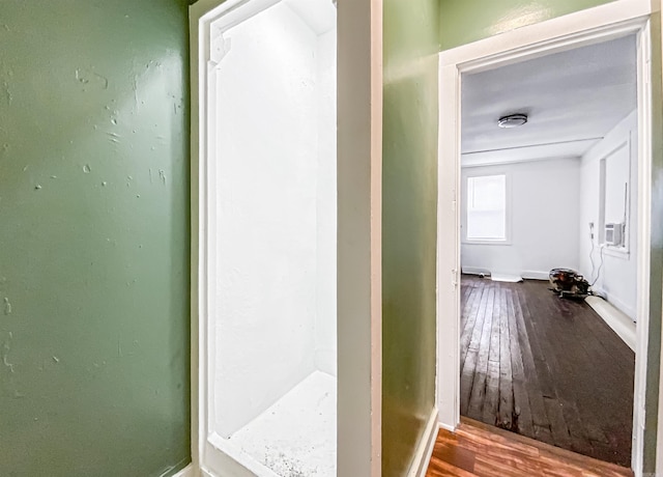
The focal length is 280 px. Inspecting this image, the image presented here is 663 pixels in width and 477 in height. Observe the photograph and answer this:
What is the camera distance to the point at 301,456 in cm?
125

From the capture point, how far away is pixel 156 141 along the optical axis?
1021 millimetres

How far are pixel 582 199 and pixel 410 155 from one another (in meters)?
6.33

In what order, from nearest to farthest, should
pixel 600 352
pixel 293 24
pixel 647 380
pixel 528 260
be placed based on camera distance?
pixel 647 380, pixel 293 24, pixel 600 352, pixel 528 260

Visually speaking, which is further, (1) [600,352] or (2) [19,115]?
(1) [600,352]

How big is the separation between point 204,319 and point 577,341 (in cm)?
335

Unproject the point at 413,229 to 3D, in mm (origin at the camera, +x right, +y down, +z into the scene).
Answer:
(324, -35, 1085)

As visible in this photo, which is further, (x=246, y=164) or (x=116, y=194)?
(x=246, y=164)

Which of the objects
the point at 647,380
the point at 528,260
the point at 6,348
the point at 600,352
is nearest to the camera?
the point at 6,348

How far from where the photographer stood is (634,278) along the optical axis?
10.9ft

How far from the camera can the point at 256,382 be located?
155cm

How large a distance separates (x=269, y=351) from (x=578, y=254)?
6.60 meters

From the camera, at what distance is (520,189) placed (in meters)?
5.99

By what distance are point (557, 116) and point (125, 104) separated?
4.57 m

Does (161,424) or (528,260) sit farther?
(528,260)

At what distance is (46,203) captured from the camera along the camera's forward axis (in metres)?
0.78

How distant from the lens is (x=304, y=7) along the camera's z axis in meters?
1.77

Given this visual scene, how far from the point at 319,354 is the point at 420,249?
4.25 feet

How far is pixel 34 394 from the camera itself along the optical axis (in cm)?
76

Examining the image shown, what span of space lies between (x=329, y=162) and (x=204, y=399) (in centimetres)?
162

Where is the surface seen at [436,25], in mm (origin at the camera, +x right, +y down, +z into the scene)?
(540, -1092, 1413)

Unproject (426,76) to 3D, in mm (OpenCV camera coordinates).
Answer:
(429, -733, 1245)

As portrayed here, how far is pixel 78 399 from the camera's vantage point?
2.75 feet
